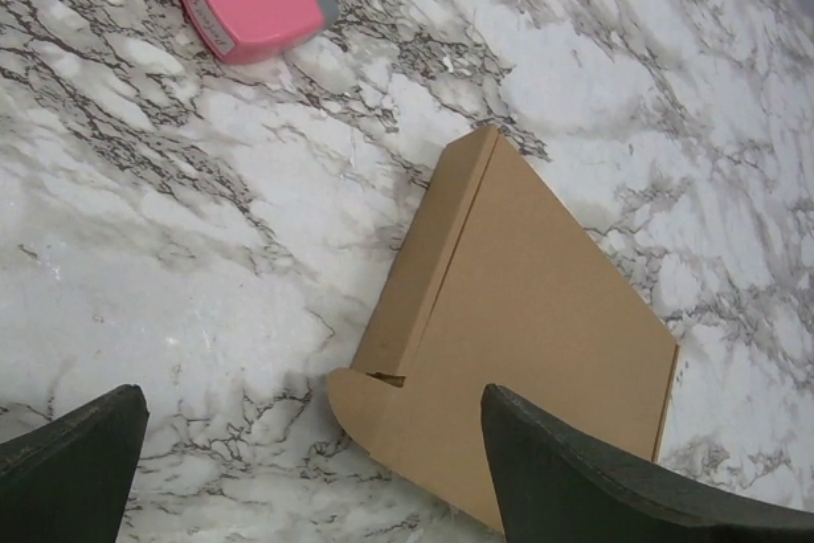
Operator: how much to nudge the hand left or right for the cardboard at column 510, row 310
a. 0.084 metres right
b. 0.084 metres left
Robot: a. 0.084 metres right
Operator: How far into the scene is the cardboard at column 510, row 310, counting from the camera?
a. 0.488 metres
b. 0.939 metres
c. 0.254 metres
Robot: c. 0.254 metres
Operator: Is the gripper currently to the right of the pink marker at column 249, row 29, so that it must move left?
a. Yes
b. No
Robot: a. Yes
Operator: Ignoring left-right and up-down, how far ahead of the fingers along the approach axis is the pink marker at column 249, row 29?
a. 0.128 metres
b. 0.024 metres
c. 0.042 metres
d. 0.074 metres
Robot: a. 0.128 metres
